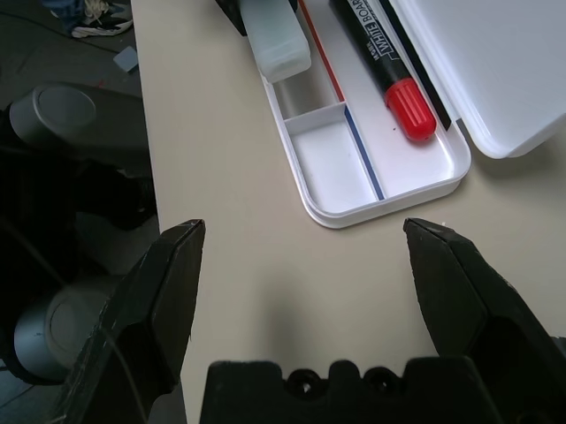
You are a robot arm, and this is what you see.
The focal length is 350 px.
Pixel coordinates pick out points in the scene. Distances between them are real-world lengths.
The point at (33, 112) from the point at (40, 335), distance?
22.0cm
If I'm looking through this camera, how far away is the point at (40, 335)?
28.9cm
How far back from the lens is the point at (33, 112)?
35.1cm
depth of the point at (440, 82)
18.4cm
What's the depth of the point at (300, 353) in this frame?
16.2cm
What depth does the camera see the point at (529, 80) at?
14.5cm
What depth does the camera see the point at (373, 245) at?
17.5cm
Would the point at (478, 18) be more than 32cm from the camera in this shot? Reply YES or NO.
NO
